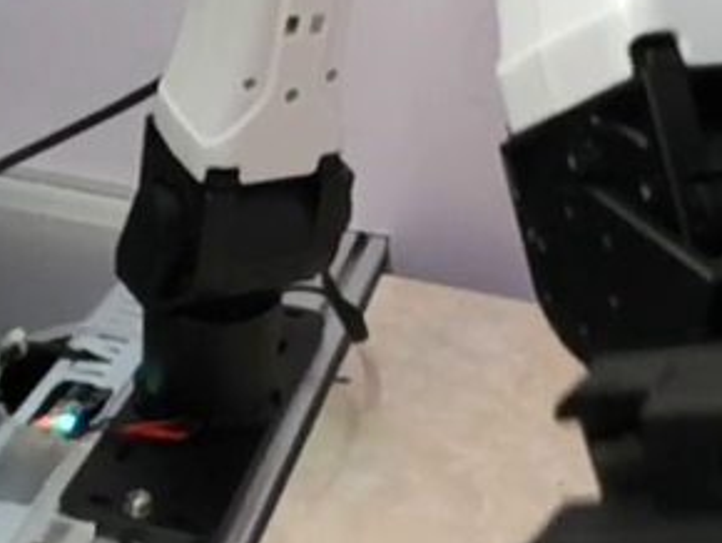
Q: Give me the range from the camera to point (100, 337). Report lengths in meters. Answer in JSON.
A: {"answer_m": 0.650}
Q: Depth ordering question: point (374, 222) in front of point (534, 115) relative to the camera? Answer in JSON.
A: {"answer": false}
Q: Okay, point (369, 339) versus point (661, 78): which one's closer to the camera? Answer in JSON.
A: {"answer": "point (661, 78)"}
Q: Need the farther of point (529, 247) and point (314, 245) from the camera. Answer in JSON.
A: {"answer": "point (314, 245)"}
Q: need distance point (534, 115) to point (661, 78)
Report lengths in meters. Answer in JSON.
A: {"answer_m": 0.037}
Q: need distance point (374, 222) to point (314, 245)
Report lengths in meters. Answer in JSON.
A: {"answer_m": 0.266}
